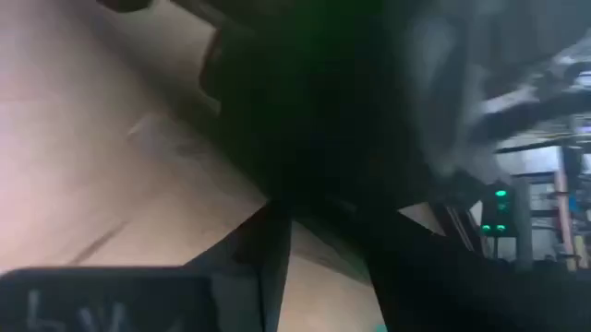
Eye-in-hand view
> Tell which is farther away: the surface at 471,300 or the surface at 57,134. Reply in plain English.
The surface at 57,134, by depth.
> What is the direct line distance between the surface at 471,300 and the surface at 57,134? Reply in plain English.
My estimate is 15.7 cm.
> Can you estimate how far the surface at 295,308 is from the surface at 397,272? Reply in plain English.
Roughly 15.4 cm.
> How far is the surface at 83,148 away from the surface at 93,52? Reply in plain English.
~4.8 cm
> What's the depth of the surface at 93,52 in this frame? Reply in plain English.
The depth is 14.2 cm.
> In terms of depth, which comes first from the camera: the surface at 397,272 or the surface at 27,252? Reply in plain English.
It's the surface at 397,272.
